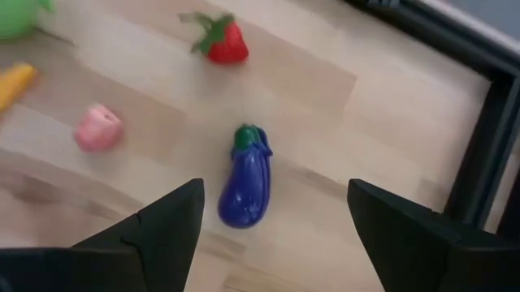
closer to camera: the eggplant or the black frame rail?
eggplant
For my lab report, what is the width of the eggplant, in meters? No need to be exact.
0.03
Compute the real length of the eggplant. [meters] No need to be exact.
0.07
